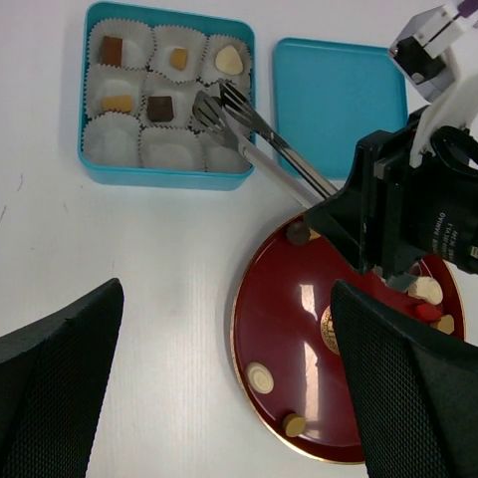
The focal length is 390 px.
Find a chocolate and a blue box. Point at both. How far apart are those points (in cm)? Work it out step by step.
Chocolate: pixel (159, 105), depth ~ 44.4 cm
Blue box: pixel (130, 176), depth ~ 41.3 cm
Gap in the image plane ~ 9.0 cm
Depth gap = 44.4 - 41.3 = 3.1 cm
Distance = sqrt(gap in the image plane**2 + depth gap**2) = sqrt(9.0**2 + 3.1**2) = 9.5 cm
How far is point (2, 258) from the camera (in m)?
0.409
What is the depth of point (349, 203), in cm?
27.7
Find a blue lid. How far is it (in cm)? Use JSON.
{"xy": [339, 92], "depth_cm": 51.7}
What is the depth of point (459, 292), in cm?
49.0
